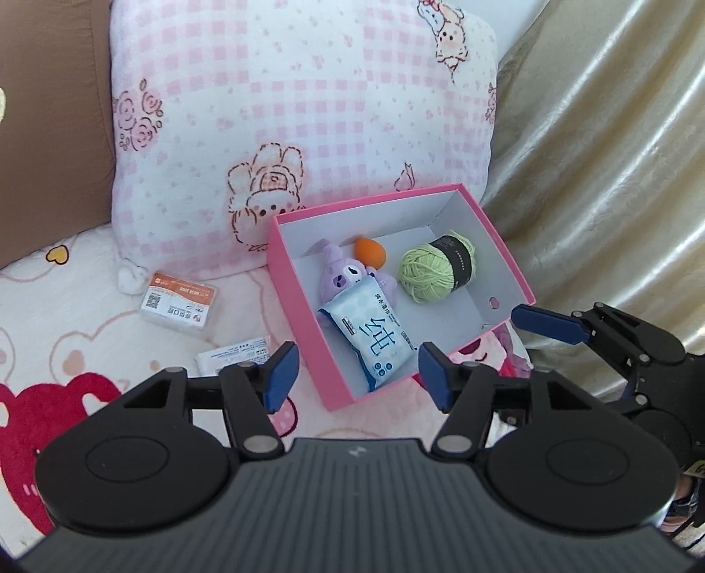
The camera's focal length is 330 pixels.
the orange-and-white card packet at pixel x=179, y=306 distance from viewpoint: 32.5 cm
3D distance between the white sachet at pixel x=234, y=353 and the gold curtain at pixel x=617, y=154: 73.5 cm
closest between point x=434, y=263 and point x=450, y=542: point x=450, y=542
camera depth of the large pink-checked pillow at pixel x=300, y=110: 34.6 cm
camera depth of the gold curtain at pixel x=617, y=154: 46.4 cm
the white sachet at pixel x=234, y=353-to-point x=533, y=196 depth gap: 37.5 cm
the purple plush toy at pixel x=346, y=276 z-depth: 40.3 cm
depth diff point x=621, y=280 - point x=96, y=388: 22.6 cm
